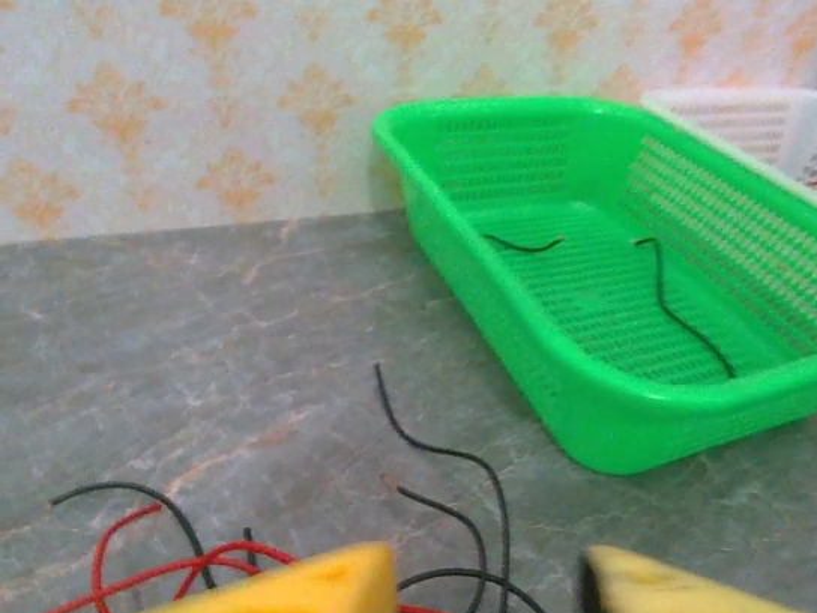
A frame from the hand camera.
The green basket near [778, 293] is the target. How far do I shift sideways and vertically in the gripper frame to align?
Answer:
Right 21.4cm, down 6.8cm.
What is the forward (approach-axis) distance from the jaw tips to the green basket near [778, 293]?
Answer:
33.8cm.
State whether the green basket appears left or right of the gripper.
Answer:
Right.
